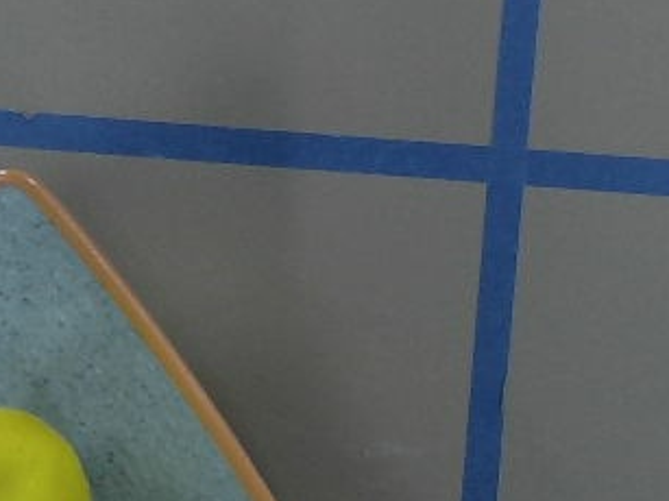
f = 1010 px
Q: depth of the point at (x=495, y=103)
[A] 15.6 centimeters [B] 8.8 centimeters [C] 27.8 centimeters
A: C
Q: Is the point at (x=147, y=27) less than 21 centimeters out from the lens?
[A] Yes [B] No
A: B
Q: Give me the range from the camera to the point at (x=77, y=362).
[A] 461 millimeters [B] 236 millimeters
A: B
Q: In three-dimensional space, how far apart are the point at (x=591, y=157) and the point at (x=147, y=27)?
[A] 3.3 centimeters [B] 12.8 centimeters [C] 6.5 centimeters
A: B
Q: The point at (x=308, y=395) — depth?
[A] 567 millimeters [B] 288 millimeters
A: B
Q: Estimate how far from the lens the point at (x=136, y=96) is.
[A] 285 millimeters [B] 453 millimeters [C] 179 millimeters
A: A
